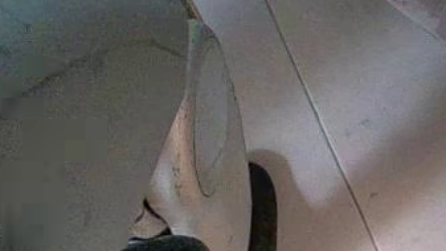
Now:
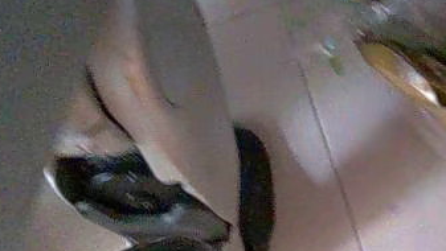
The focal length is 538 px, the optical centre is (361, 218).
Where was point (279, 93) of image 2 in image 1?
[254, 15]
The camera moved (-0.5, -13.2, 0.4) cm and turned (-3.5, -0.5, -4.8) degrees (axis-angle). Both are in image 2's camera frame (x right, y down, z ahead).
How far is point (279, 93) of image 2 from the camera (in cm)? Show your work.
Same point in image 1: (254, 15)
Lens distortion: small
With the camera's turn undone = (254, 15) rotated by (3.5, 0.5, 4.8) degrees = (275, -31)
Disparity in y = -31 - 93 = -124 px
Pixels from centre = -31 - 218 = -249 px
Depth = (focal length * move down - pixels from centre * move ahead) / disparity = (538 * (-13.2) - (-249) * 0.4) / (-124) = (-7101.6 - (-99.6)) / (-124) = -7002 / (-124) = 56.5 cm
